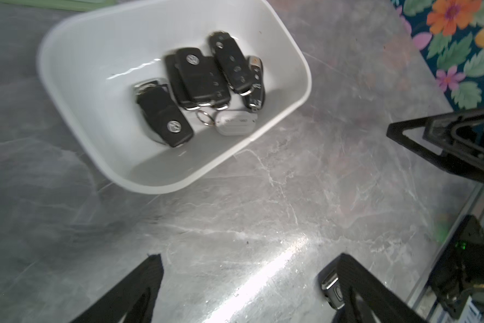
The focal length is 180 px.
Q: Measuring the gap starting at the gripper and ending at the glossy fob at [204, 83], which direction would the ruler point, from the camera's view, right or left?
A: left
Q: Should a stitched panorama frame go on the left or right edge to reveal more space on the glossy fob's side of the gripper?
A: left
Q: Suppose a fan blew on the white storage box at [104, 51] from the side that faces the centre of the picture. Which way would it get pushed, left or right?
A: left
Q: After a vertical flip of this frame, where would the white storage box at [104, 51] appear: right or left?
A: left
